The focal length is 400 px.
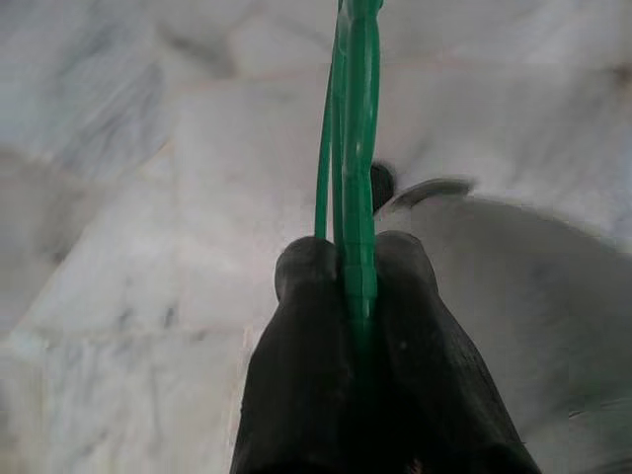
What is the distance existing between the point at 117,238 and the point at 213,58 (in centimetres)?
31.6

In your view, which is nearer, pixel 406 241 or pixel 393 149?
pixel 406 241

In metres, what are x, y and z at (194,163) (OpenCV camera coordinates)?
(-0.183, -0.120, 0.605)

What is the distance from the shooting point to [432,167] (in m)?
0.596

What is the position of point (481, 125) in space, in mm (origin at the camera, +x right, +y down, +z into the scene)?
(251, -173, 584)

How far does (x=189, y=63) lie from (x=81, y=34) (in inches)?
6.26

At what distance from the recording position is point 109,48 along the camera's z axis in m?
0.571

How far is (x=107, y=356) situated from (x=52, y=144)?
0.351 meters

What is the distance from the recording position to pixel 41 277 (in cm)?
63.3

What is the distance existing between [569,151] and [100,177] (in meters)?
0.726

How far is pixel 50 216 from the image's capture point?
2.027 feet

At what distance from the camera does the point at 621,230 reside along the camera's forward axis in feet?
2.088

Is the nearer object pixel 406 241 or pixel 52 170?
pixel 406 241

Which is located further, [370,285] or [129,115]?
[129,115]

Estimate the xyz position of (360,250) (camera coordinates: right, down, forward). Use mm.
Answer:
(9, 2, 74)

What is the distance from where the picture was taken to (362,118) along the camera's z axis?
0.252 feet

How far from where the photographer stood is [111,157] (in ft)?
1.979

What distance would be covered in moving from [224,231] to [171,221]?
0.085 metres

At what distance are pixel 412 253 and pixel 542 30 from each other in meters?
0.646

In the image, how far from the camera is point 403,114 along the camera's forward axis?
57.8 centimetres

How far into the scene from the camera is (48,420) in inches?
26.57
